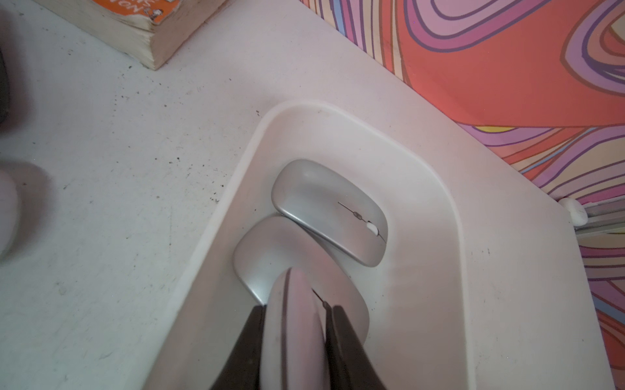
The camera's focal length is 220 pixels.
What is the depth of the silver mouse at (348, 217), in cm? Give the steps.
Actual size ≈ 11.3 cm
Edges: (279, 174), (386, 241)
Apparent size = √((386 − 279)² + (241 − 174)²) = 126 px
Depth = focal length × actual size ÷ apparent size = 220 × 11.3 ÷ 126 = 19.7 cm
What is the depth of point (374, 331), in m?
0.179
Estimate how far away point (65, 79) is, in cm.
16.3
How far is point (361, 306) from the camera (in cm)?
15.9
